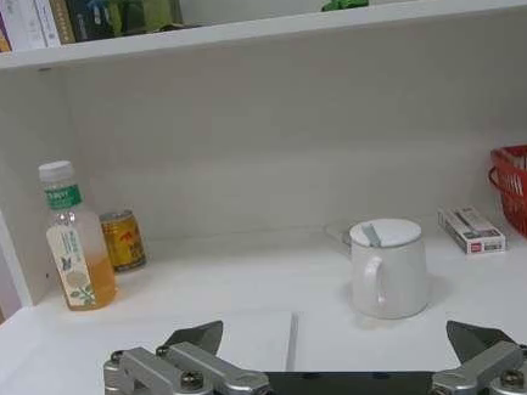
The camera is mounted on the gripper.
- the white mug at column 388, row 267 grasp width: 3 inches
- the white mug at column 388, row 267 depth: 21 inches
